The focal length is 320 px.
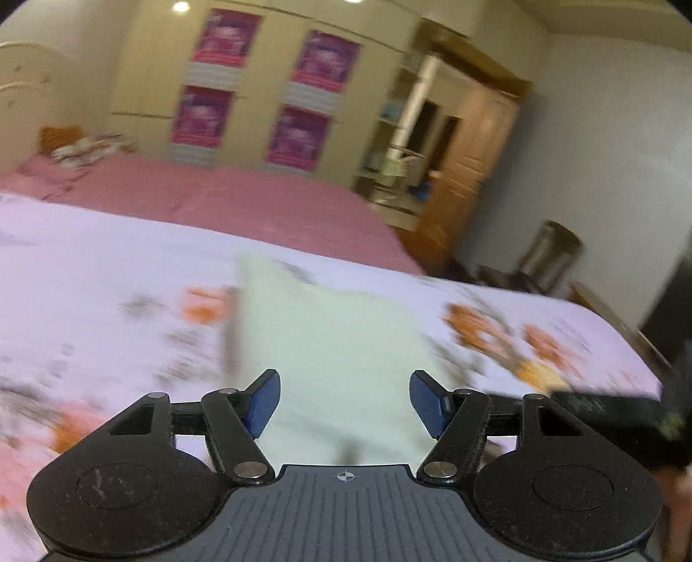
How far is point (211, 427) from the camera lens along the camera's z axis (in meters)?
0.076

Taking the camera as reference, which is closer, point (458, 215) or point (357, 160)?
point (357, 160)

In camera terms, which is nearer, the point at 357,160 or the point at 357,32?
the point at 357,32

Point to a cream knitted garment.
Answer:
(329,337)

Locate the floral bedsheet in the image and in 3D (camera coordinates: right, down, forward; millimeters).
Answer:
(108, 268), at (-288, -36, 314)

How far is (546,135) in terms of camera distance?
205.9 cm

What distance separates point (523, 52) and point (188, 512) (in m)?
3.264

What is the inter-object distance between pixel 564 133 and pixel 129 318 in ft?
9.417

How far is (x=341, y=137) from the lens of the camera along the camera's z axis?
2.136 metres

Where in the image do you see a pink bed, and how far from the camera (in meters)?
[260,203], 1.433 meters

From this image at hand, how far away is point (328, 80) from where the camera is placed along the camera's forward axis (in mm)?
1851

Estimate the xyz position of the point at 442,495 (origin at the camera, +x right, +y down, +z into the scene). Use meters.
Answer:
(0.019, 0.039, 0.053)

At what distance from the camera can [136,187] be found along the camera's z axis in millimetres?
1267

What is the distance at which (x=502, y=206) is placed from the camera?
8.338ft

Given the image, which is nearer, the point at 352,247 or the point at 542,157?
the point at 352,247

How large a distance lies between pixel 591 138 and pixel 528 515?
2.699 metres

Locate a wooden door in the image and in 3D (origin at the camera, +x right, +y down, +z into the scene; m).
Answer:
(476, 151), at (1.231, -1.376, 2.634)

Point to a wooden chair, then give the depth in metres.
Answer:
[549, 255], 2.043 metres

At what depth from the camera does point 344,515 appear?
49 mm

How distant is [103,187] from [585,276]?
288.2cm

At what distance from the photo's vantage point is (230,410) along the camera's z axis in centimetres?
8.7

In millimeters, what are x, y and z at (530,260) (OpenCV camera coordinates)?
(1451, -300, 2230)
